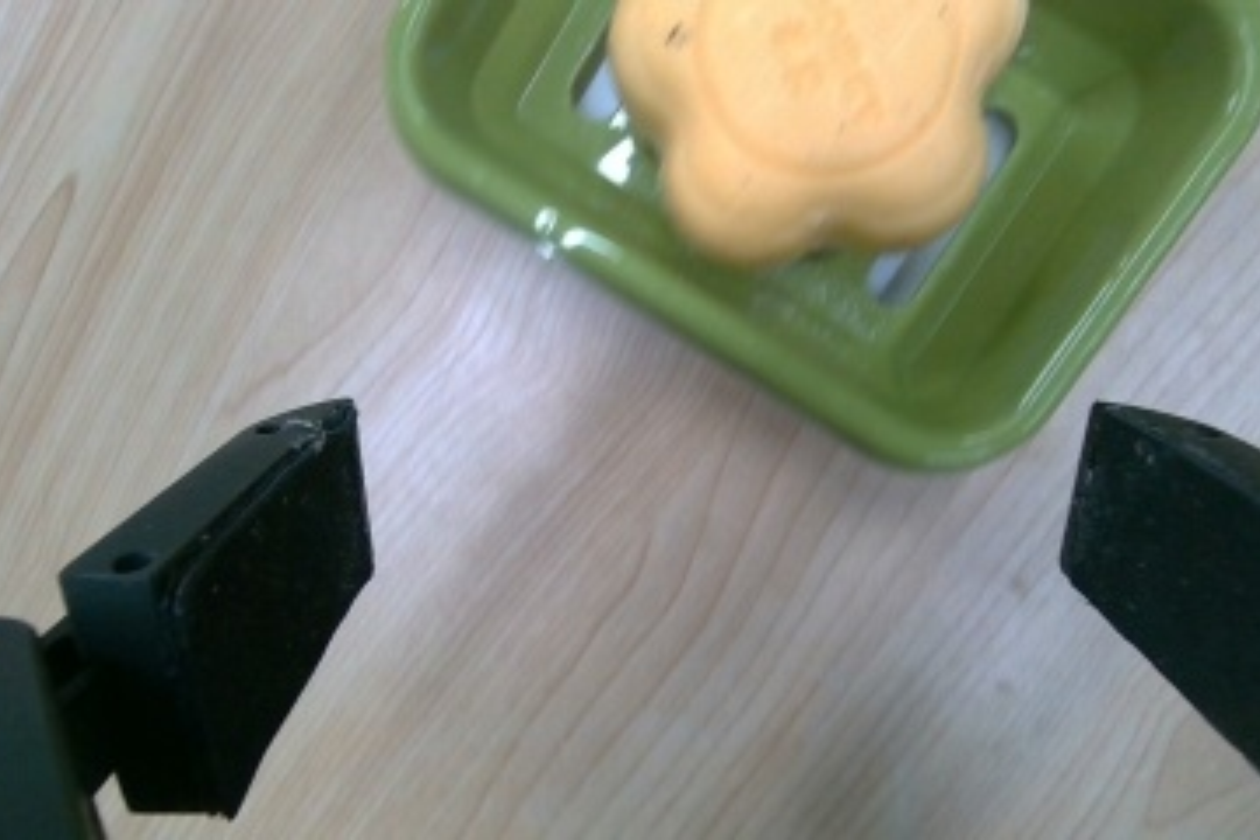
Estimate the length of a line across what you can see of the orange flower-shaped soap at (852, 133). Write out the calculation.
Actual size ≈ 5.0 cm
Edges: (645, 133), (985, 133)
Apparent size = 985 − 645 = 340 px
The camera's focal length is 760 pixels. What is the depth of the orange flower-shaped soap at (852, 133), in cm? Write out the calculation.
Depth = focal length × actual size ÷ apparent size = 760 × 5.0 ÷ 340 = 11.2 cm
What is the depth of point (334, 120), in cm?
16.4
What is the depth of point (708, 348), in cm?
12.5
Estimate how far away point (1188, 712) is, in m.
0.165
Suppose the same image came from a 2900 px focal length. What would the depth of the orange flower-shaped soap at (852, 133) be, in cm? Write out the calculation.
Depth = focal length × actual size ÷ apparent size = 2900 × 5.0 ÷ 340 = 42.6 cm
